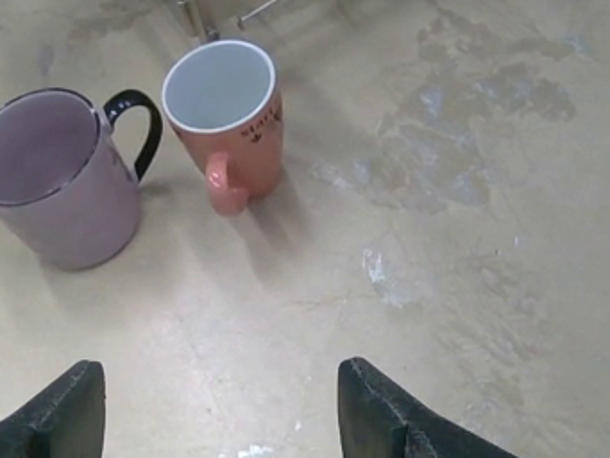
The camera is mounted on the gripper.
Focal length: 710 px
How far from the camera would you say the spot at column 54, row 430 is, in m?
roughly 0.099 metres
What's the depth to the spot at column 167, row 335, in m?
roughly 0.430 metres
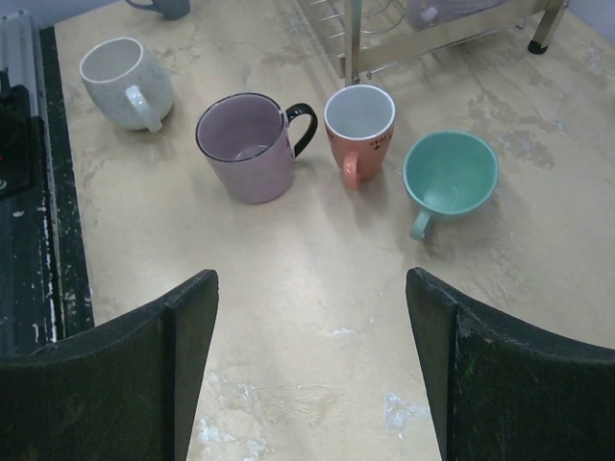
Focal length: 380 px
How far from the camera would you say the spot at column 340, row 328 is, in m?
roughly 0.360 metres
What's the depth to the spot at column 582, row 253, in m?
roughly 0.365 metres
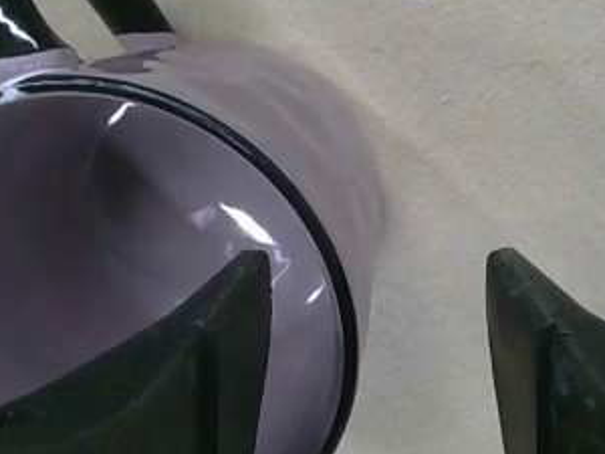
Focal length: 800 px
How far from the camera would you say the spot at column 124, row 432 is, in m?
roughly 0.073 metres
What's the depth to the spot at column 456, row 216, in m?
roughly 0.209 metres
